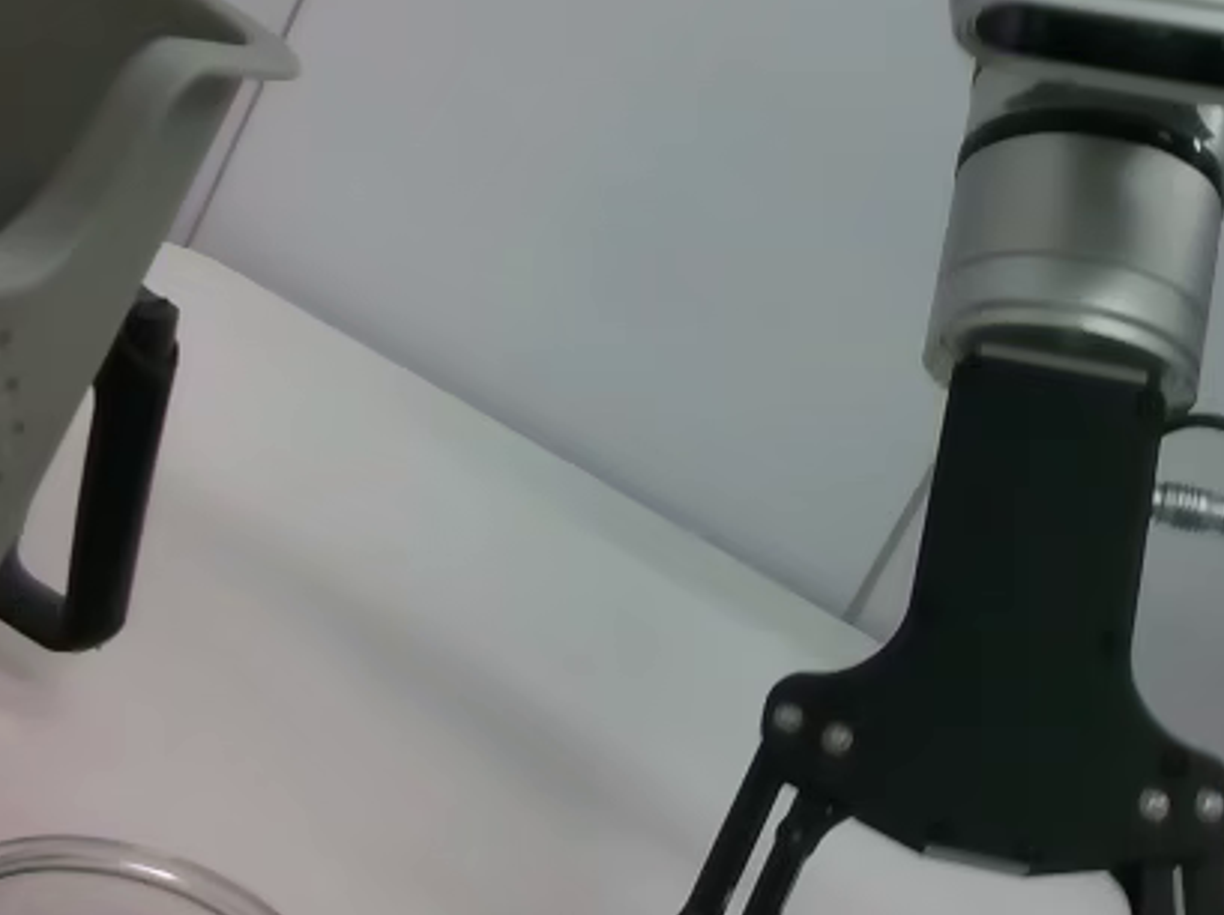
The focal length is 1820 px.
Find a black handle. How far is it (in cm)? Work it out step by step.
Location: (136, 378)
Endpoints: (36, 643), (178, 363)
Apparent span = sqrt((178 - 36)^2 + (643 - 363)^2) = 314 px
Physical span ≈ 8.1 cm
Distance from the camera = focal length * physical span / apparent span = 1820 * 8.1 / 314 = 46.9 cm
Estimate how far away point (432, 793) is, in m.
0.522
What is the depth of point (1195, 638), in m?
0.872
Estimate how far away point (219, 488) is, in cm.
65.1
